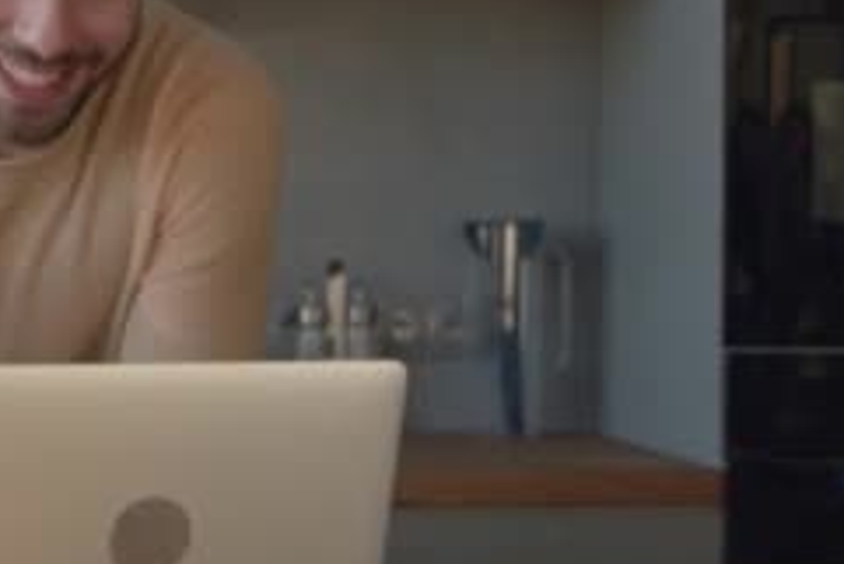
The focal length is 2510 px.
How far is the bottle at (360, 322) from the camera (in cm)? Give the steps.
Endpoints: (362, 287), (362, 358)
Physical size ≈ 9.8 cm
Size in pixels = 358 - 287 = 71 px
Depth = focal length · physical size / size in pixels = 2510 · 9.8 / 71 = 346.5 cm
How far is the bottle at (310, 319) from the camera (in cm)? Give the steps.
Endpoints: (301, 291), (314, 359)
Physical size ≈ 9.4 cm
Size in pixels = √((314 - 301)² + (359 - 291)²) = 69 px
Depth = focal length · physical size / size in pixels = 2510 · 9.4 / 69 = 341.9 cm
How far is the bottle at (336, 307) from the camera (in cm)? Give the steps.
Endpoints: (335, 258), (339, 358)
Physical size ≈ 13.7 cm
Size in pixels = √((339 - 335)² + (358 - 258)²) = 100 px
Depth = focal length · physical size / size in pixels = 2510 · 13.7 / 100 = 343.9 cm
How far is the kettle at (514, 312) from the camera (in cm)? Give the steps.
Endpoints: (509, 215), (552, 431)
Physical size ≈ 30.9 cm
Size in pixels = √((552 - 509)² + (431 - 215)²) = 220 px
Depth = focal length · physical size / size in pixels = 2510 · 30.9 / 220 = 352.5 cm
